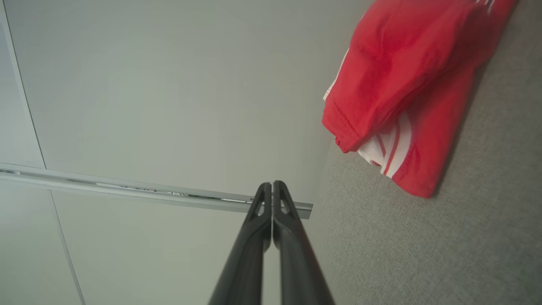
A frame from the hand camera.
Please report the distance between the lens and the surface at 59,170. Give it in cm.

Depth: 72.2 centimeters.

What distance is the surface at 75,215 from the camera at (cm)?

About 78.9 centimeters.

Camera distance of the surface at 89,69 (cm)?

Approximately 60.8 centimeters.

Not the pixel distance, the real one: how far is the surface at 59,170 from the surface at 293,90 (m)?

0.869 meters

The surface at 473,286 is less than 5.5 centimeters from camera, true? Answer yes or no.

no

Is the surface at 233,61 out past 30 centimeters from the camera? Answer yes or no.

yes

